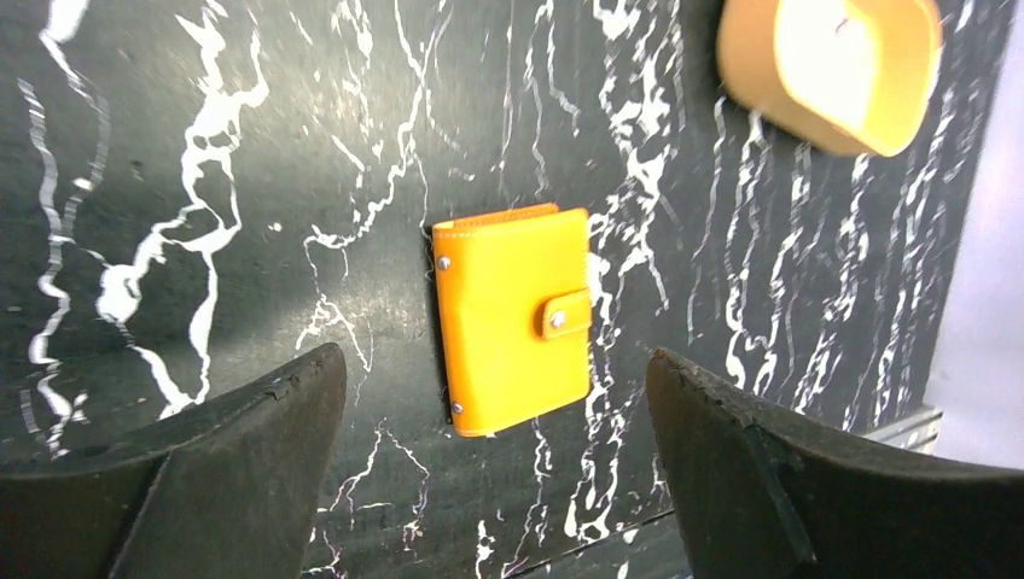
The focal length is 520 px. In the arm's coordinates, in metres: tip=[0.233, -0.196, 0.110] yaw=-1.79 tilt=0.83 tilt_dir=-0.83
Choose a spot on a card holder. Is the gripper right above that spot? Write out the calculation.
Card holder: at (510, 253)
Going straight down, the gripper lands at: (376, 291)
Error right in the picture ~ 0.056 m
Error up in the picture ~ 0.015 m
Picture right, in the arm's axes = (cos(yaw), sin(yaw)) = (cos(-1.79), sin(-1.79)) = (-0.217, -0.976)
Picture up, in the arm's axes = (-sin(yaw), cos(yaw)) = (0.976, -0.217)
Move = error right * picture right + error up * picture up = 0.056 * (-0.217, -0.976) + 0.015 * (0.976, -0.217) = (0.002, -0.058) m
Goal = tip + move = (0.233, -0.196) + (0.002, -0.058) = (0.235, -0.254) m
Distance to move = sqrt(0.002**2 + (-0.058)**2) = 0.058 m
Lined up (within 0.02 m)? 0.058 >= 0.02, so no
